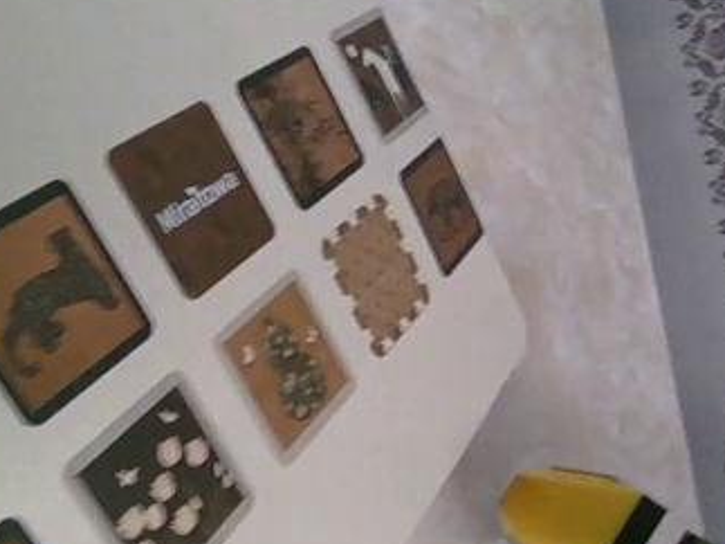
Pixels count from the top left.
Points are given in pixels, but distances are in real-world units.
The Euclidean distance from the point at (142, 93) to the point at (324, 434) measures 0.097 m.
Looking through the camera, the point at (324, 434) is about 0.232 m away.
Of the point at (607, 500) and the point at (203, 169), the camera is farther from the point at (607, 500).
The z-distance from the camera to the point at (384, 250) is 0.272 m.
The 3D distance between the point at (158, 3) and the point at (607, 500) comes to 0.258 m.
